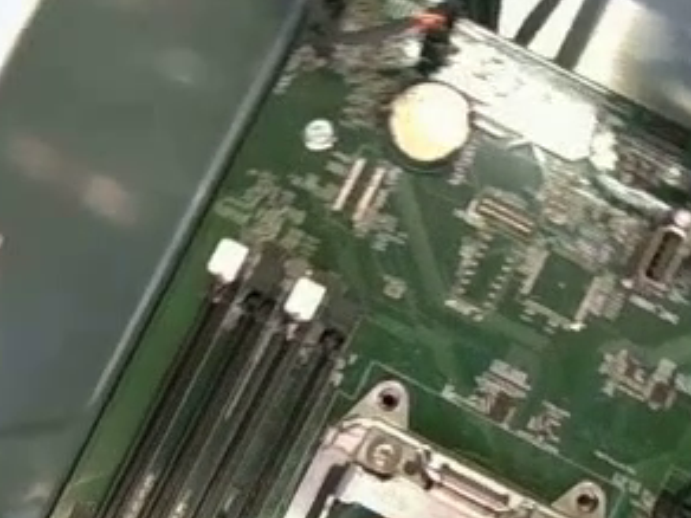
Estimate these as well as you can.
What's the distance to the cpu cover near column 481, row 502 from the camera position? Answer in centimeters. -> ~23cm
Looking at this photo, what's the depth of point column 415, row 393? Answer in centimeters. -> ~23cm
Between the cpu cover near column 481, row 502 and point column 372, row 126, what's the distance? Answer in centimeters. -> ~10cm
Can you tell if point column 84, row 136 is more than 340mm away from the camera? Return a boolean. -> false
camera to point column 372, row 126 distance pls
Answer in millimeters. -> ~243mm
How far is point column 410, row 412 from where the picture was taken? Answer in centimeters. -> ~23cm
